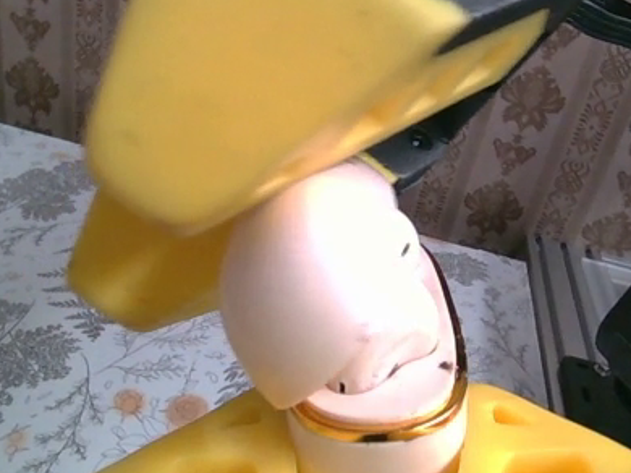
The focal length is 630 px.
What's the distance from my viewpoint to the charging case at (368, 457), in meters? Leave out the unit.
0.066
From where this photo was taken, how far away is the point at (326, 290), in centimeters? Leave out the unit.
6.5
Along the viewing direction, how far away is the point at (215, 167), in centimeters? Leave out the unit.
6.4
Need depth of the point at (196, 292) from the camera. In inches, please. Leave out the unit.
3.8
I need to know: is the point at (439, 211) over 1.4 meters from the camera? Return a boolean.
false
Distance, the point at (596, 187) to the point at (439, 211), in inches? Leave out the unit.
7.0
